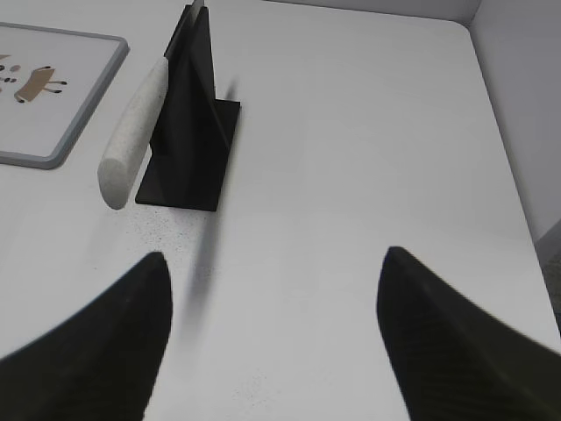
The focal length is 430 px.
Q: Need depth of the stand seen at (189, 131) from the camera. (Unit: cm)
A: 39.4cm
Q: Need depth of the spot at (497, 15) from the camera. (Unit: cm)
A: 57.2cm
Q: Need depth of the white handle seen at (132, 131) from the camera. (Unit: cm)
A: 26.8cm
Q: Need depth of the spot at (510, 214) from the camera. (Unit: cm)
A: 43.0cm
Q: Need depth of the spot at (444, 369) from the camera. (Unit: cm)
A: 8.2cm
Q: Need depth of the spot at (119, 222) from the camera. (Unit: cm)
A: 39.9cm
